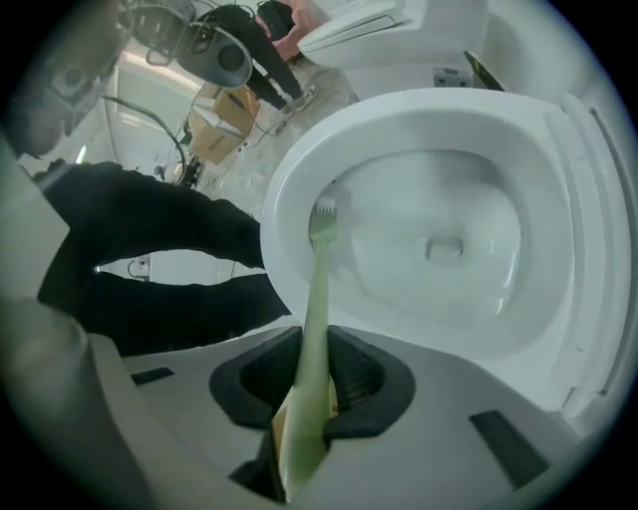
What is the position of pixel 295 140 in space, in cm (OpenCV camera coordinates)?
(-15.5, -74.5, 86.4)

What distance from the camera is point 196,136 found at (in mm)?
1101

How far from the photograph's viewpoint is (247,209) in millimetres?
1035

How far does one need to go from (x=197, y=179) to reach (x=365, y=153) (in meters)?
2.999

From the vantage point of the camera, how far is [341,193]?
0.317 m

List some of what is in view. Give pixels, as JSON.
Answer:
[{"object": "toilet brush", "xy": [318, 285]}]

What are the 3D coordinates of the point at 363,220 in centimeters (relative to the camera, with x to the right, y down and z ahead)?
(10.2, -7.3, 33.4)

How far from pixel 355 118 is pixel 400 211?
0.216 metres

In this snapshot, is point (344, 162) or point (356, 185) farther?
point (356, 185)

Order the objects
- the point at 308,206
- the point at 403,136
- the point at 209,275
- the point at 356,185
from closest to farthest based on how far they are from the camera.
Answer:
the point at 403,136, the point at 308,206, the point at 356,185, the point at 209,275

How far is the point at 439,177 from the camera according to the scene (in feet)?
0.730

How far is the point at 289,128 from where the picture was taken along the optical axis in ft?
3.013

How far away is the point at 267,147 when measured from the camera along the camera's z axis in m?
1.023

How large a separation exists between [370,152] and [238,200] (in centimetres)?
121.2

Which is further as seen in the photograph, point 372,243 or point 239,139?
point 239,139

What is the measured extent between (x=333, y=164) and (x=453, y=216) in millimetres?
272

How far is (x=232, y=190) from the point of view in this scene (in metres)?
1.215

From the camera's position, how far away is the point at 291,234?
0.243m
